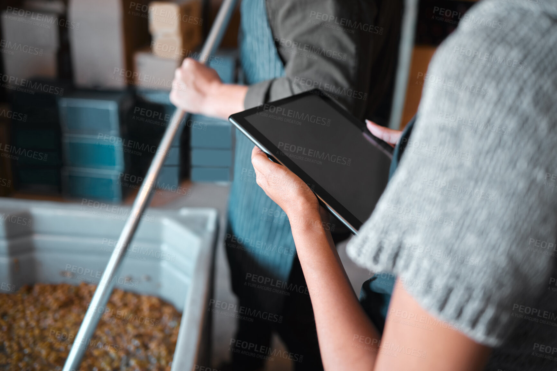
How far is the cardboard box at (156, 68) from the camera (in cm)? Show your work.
Edge pixels: (133, 62), (180, 62)
Physical span ≈ 21.9 cm
Span in pixels = 180 - 133 = 47 px
Focal length ≈ 400 px
Distance from the camera = focal length · physical span / span in pixels = 400 · 21.9 / 47 = 186.4 cm
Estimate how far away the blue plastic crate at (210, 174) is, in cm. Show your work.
Edge pixels: (190, 174), (230, 175)
Physical span ≈ 19.8 cm
Span in pixels = √((230 - 190)² + (175 - 174)²) = 40 px
Distance from the camera = focal length · physical span / span in pixels = 400 · 19.8 / 40 = 198.0 cm
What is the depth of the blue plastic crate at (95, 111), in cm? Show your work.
Edge pixels: (58, 101), (132, 106)
Physical span ≈ 31.8 cm
Span in pixels = √((132 - 58)² + (106 - 101)²) = 74 px
Distance from the camera = focal length · physical span / span in pixels = 400 · 31.8 / 74 = 171.9 cm
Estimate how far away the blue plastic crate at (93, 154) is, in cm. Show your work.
Edge pixels: (62, 148), (123, 152)
Physical span ≈ 27.3 cm
Span in pixels = √((123 - 62)² + (152 - 148)²) = 61 px
Distance from the camera = focal length · physical span / span in pixels = 400 · 27.3 / 61 = 179.0 cm
